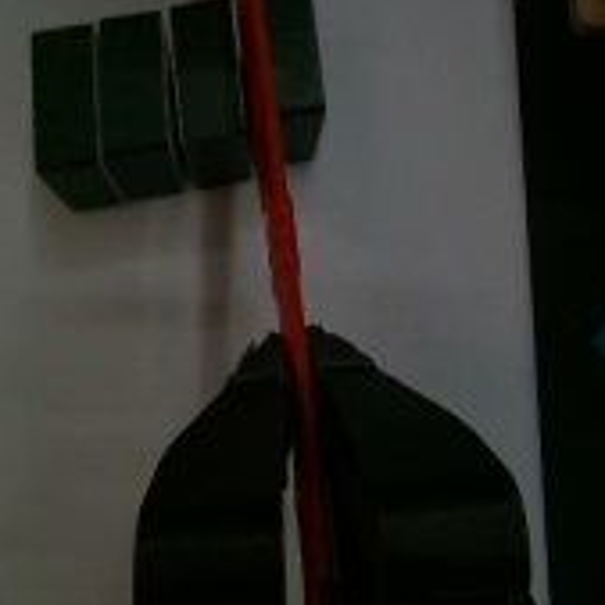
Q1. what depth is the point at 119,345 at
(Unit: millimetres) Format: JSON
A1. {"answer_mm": 194}

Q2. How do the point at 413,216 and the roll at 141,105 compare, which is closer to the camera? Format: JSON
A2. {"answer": "roll at 141,105"}

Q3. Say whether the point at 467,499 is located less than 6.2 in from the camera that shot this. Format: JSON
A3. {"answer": true}

